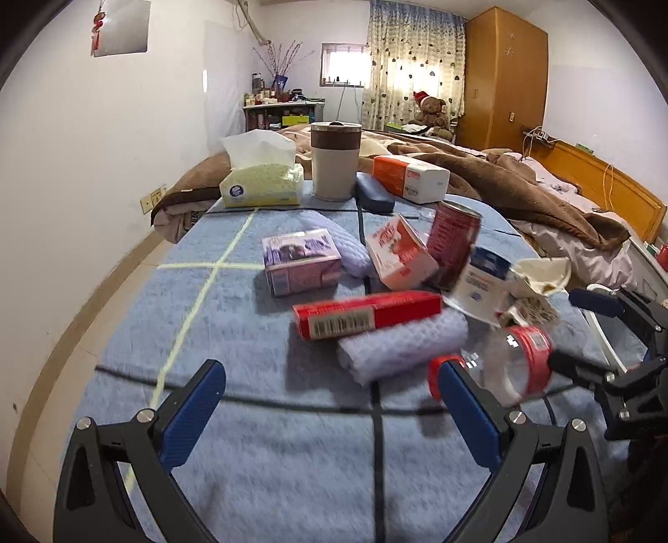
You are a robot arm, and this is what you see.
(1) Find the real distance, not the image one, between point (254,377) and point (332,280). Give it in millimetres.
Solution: 121 millimeters.
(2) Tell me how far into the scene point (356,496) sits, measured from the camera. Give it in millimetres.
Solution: 116 millimeters.
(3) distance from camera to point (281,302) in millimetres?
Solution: 238 millimeters.
